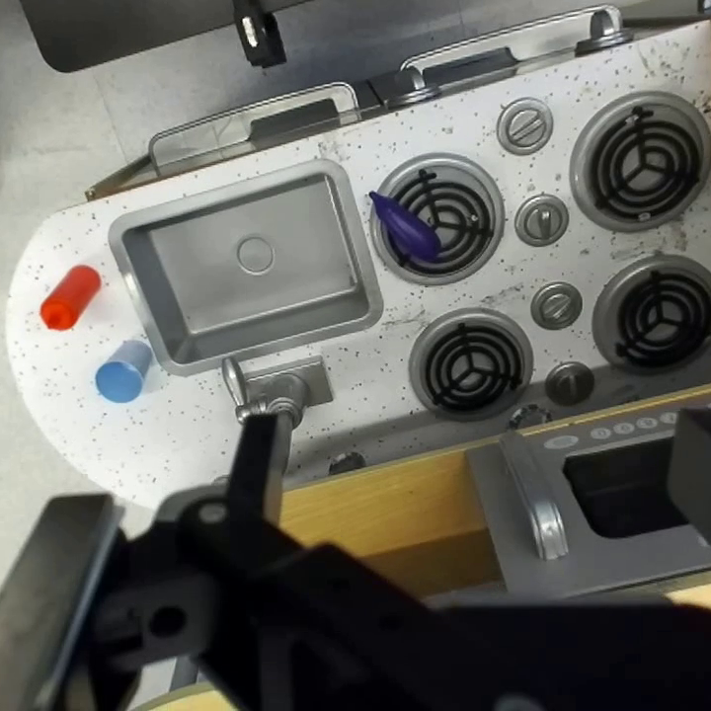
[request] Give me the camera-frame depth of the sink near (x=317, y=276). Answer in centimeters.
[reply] Close to 80 centimeters.
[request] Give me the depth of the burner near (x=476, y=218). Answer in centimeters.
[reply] Close to 73 centimeters.
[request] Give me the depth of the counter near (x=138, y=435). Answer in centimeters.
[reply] Close to 81 centimeters.
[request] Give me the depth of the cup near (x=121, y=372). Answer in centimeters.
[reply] Close to 71 centimeters.
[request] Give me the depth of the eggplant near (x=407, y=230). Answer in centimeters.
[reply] Close to 71 centimeters.
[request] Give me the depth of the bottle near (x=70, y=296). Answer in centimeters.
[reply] Close to 68 centimeters.
